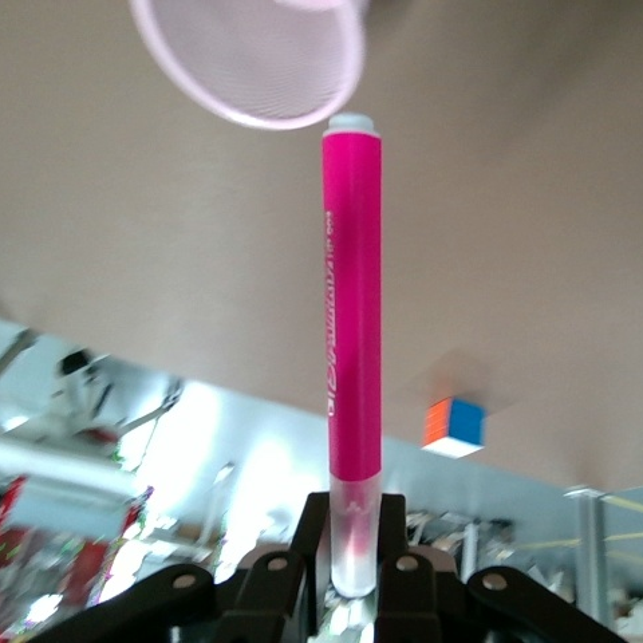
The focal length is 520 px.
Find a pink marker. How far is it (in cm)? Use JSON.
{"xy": [352, 303], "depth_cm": 12.4}
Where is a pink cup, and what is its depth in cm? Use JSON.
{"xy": [248, 59], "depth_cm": 25.1}
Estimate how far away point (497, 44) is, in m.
0.287
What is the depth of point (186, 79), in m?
0.228
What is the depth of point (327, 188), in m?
0.120
